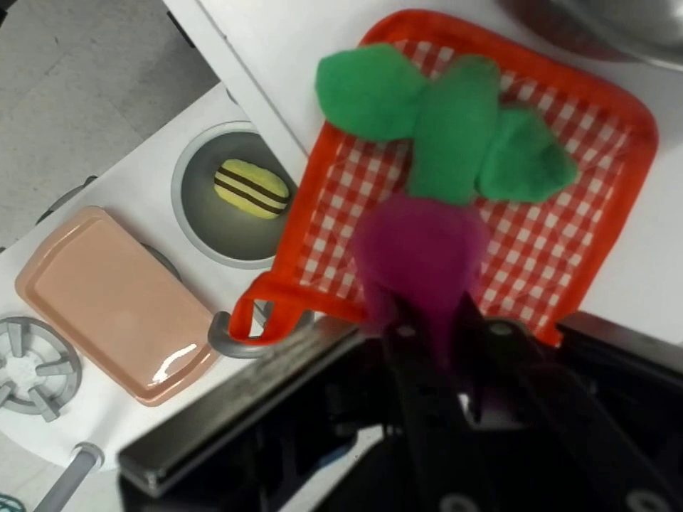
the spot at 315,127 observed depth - 178 mm
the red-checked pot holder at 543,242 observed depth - 180 mm
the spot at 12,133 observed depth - 999 mm
